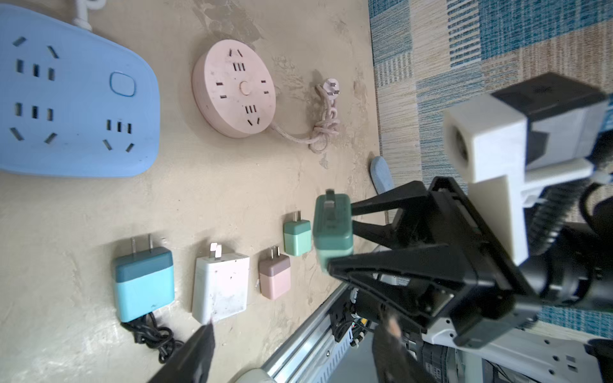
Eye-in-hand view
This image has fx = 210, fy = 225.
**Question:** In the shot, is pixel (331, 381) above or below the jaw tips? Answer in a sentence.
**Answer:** Pixel (331, 381) appears below the jaw tips in the shot.

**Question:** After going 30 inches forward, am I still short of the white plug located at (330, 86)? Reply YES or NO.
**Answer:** NO

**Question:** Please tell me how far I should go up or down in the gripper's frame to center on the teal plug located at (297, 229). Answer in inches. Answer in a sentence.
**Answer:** In the gripper frame, the vertical correction needed to align with the teal plug located at (297, 229) is 4.4 inches down.

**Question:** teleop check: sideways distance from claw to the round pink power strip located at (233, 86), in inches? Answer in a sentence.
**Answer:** The TCP must translate sideways to align with the round pink power strip located at (233, 86), by 2.8 inches left.

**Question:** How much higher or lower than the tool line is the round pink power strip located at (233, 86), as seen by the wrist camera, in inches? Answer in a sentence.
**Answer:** Looking through the wrist camera, the vertical separation between the gripper's forward line and the round pink power strip located at (233, 86) is 2.9 inches up.

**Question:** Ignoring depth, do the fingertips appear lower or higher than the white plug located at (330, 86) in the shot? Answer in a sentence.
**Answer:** In the shot, the fingertips appear lower than the white plug located at (330, 86).

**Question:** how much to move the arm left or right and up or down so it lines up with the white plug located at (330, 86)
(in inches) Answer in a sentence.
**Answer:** To point right at the white plug located at (330, 86), I need to shift 2.6 inches right and 2.4 inches up.

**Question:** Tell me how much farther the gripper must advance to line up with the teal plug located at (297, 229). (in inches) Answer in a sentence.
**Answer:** Depth-wise, along the approach, the teal plug located at (297, 229) lies in front of the fingers by 7.8 inches.

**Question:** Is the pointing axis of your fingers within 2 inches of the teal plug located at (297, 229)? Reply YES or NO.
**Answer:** NO

